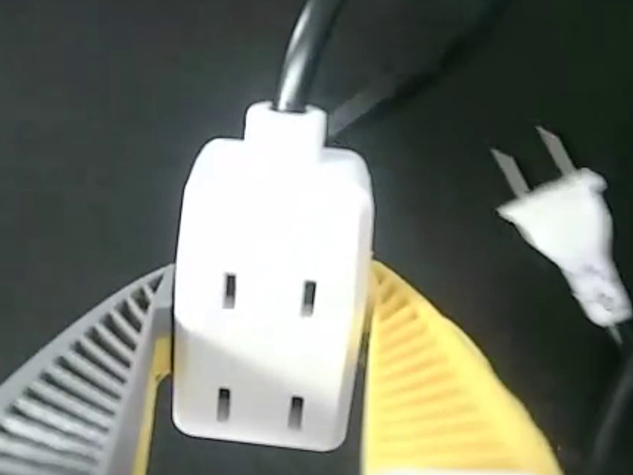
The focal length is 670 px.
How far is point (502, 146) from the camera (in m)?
0.194
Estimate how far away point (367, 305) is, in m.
0.116
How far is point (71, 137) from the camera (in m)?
0.237
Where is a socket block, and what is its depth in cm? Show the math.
Position in the image: (270, 227)
Edge pixels: (176, 264), (366, 285)
Size in pixels = √((366 − 176)² + (285 − 264)²) = 191 px
True size ≈ 3.1 cm
Distance from the camera = focal length × true size ÷ size in pixels = 670 × 3.1 ÷ 191 = 10.9 cm
